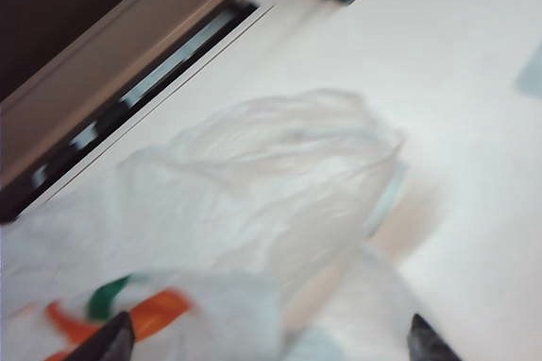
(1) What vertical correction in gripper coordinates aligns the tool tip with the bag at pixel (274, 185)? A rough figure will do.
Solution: The gripper's vertical error to the bag at pixel (274, 185), expressed in its own frame, is 8cm down.
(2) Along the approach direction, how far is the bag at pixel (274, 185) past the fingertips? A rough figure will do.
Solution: The approach depth from the fingertips to the bag at pixel (274, 185) is about 18cm.
